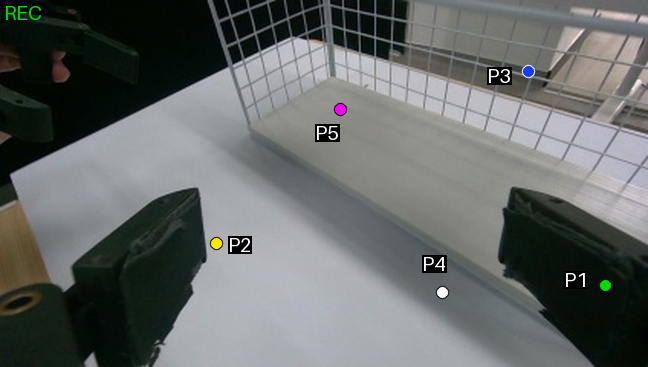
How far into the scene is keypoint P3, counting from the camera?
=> 157.2 centimetres.
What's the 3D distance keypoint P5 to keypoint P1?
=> 37.3 centimetres.
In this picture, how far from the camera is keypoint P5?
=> 41.6 centimetres.
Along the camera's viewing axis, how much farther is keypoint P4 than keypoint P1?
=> 19.0 centimetres.
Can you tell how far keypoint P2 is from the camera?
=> 31.2 centimetres.
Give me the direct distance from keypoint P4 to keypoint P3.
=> 170.5 centimetres.
